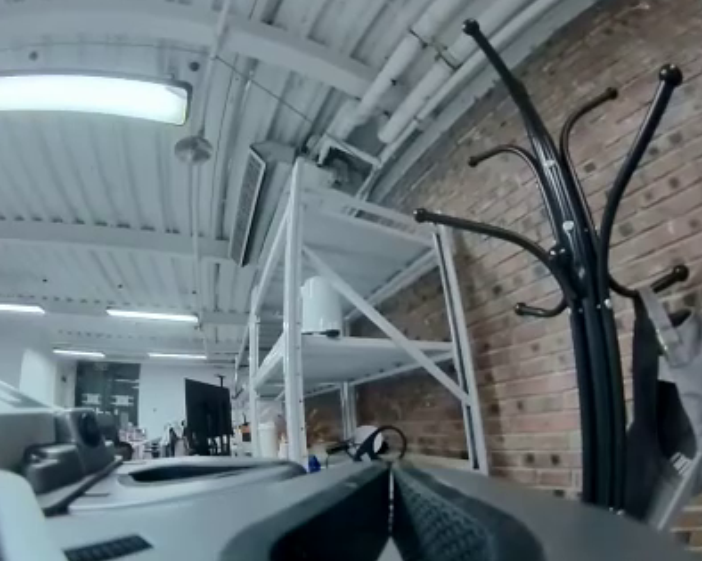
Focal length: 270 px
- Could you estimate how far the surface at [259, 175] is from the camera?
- 158.4 cm
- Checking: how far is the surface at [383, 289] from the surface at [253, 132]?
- 127.8 cm
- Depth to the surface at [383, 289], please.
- 137.3 cm
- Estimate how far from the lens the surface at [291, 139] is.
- 170.8 cm
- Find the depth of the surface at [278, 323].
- 161.2 cm
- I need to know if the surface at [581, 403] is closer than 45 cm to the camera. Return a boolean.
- true
